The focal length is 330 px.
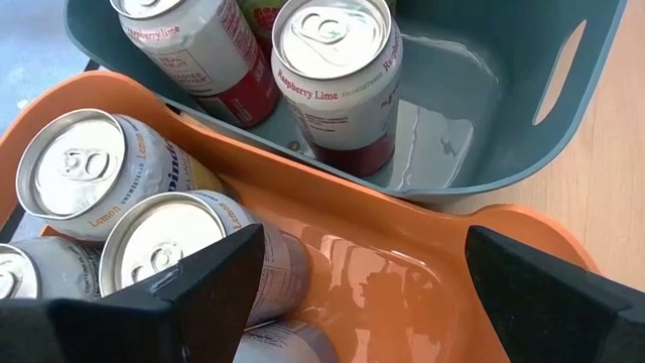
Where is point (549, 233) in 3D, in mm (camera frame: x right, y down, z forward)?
(84, 18, 121)

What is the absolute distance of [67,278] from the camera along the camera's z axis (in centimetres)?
14.0

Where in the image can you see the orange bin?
[423,272]

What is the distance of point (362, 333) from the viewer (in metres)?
0.219

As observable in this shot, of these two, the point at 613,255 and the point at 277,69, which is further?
the point at 613,255

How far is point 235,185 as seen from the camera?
10.14 inches

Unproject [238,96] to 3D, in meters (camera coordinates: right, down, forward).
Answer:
(-0.062, -0.064, 0.233)

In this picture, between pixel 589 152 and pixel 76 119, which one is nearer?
pixel 76 119

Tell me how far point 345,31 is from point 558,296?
0.411 ft

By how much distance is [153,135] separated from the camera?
16.2 cm

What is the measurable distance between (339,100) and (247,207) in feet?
0.451

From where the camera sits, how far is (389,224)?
0.634 ft

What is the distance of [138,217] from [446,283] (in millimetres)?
188

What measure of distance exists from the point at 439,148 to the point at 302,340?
0.164m

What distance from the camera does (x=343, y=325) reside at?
22.2 centimetres

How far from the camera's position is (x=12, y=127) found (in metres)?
0.163

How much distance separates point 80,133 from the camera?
154 mm

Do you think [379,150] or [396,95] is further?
[379,150]
